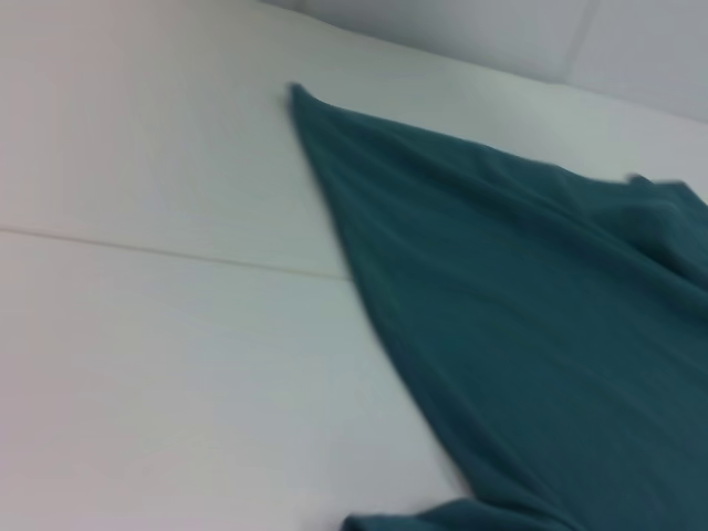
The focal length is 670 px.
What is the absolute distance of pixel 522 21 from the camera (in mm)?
929

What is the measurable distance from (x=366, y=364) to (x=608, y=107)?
30.81 inches

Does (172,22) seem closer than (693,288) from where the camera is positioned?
No

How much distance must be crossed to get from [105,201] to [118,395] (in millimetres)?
147

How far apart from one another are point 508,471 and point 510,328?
0.12 m

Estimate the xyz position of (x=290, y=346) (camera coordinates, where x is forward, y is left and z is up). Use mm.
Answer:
(317, 27, -36)

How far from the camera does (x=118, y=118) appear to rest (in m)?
0.46

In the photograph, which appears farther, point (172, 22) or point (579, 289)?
point (172, 22)

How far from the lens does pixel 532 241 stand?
48.9 centimetres

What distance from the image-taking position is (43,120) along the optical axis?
1.406ft

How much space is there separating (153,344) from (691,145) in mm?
865

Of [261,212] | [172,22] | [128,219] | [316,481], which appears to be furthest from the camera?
[172,22]

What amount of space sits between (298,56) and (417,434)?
52.0cm

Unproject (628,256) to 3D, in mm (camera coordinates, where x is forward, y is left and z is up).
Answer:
(491, -204, 10)

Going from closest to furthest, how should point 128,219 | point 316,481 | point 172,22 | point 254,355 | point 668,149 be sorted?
point 316,481
point 254,355
point 128,219
point 172,22
point 668,149

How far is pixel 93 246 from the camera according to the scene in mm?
336

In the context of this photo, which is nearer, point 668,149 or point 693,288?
point 693,288

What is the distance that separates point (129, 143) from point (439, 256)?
21.3 cm

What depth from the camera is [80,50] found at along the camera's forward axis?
1.788 ft

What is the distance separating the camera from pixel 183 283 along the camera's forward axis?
33.3cm

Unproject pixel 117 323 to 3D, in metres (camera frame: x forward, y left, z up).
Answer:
(0.296, 0.100, -0.023)

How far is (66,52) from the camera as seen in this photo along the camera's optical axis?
1.747ft

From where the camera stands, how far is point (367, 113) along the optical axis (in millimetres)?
634
